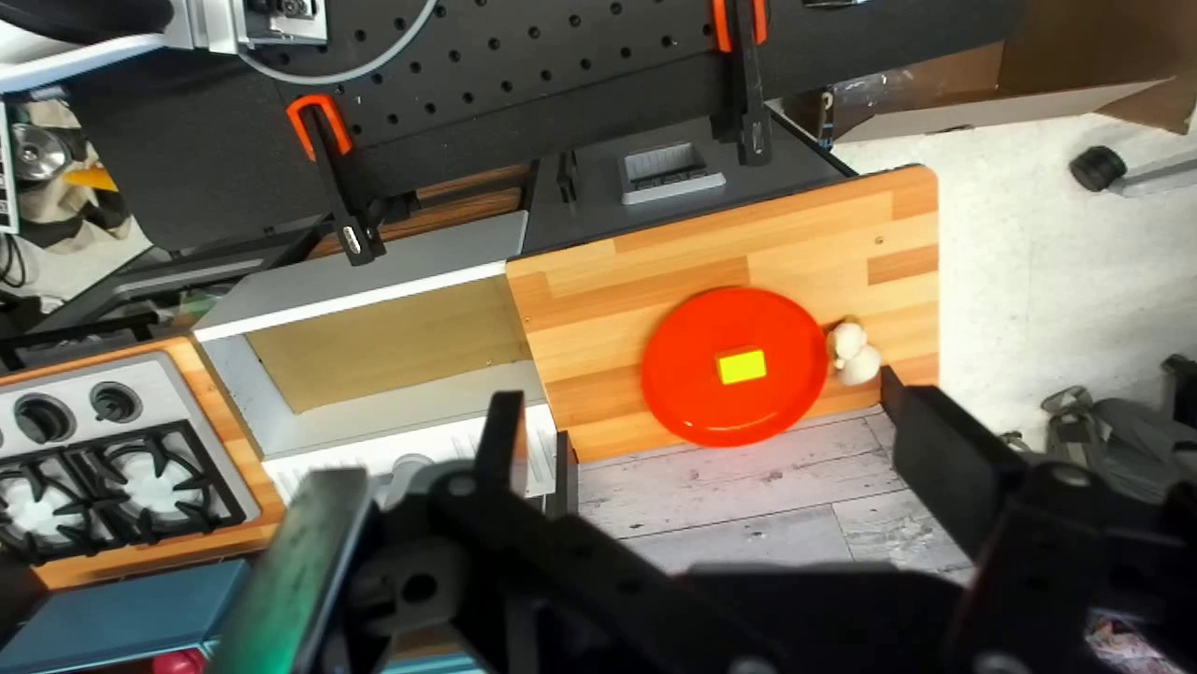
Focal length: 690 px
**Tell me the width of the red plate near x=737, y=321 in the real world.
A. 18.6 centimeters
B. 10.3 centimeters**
A

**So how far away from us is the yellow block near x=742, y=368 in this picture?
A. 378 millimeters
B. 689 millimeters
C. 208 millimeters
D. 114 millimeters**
B

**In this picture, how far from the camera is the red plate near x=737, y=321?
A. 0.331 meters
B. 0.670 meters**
B

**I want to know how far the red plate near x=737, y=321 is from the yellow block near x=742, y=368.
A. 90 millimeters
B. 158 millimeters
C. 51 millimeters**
C

